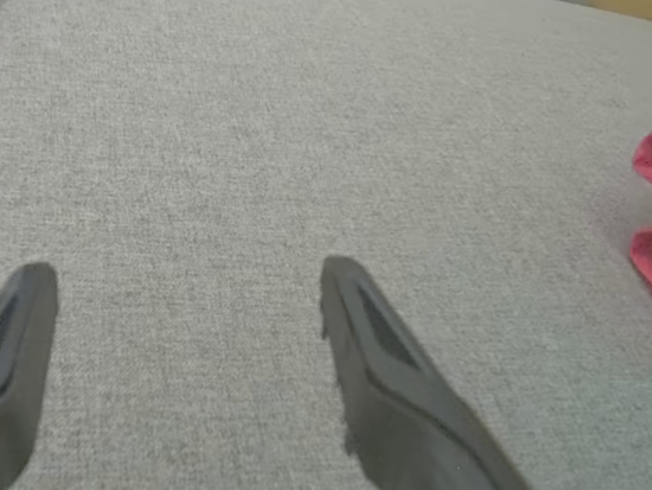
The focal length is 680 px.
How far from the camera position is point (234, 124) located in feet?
0.82

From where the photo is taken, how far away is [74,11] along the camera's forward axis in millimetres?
271

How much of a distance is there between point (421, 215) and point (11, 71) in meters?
0.16

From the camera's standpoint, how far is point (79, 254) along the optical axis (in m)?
0.18

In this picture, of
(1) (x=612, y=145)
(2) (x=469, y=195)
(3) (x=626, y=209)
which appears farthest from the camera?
(1) (x=612, y=145)

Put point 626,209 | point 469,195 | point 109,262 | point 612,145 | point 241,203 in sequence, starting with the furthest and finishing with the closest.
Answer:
point 612,145, point 626,209, point 469,195, point 241,203, point 109,262

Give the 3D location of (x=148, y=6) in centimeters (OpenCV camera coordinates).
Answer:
(-7.9, -10.8, 29.5)

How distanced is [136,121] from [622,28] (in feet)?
1.29

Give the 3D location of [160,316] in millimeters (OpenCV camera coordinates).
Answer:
(-45, 20, 182)

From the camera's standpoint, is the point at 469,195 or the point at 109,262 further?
the point at 469,195

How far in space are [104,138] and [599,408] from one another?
17.5 centimetres

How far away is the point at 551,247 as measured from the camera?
0.868 ft

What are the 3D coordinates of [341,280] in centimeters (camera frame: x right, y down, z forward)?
(0.2, 0.5, 10.0)

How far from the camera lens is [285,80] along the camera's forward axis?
0.933ft

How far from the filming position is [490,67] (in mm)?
356

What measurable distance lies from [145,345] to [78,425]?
0.092ft

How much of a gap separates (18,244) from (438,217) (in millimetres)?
145

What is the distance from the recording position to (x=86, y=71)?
0.24 metres

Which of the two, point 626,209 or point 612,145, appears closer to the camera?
point 626,209

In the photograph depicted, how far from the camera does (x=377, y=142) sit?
0.893 feet

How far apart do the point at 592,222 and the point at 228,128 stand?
0.476 feet

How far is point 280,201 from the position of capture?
230 mm
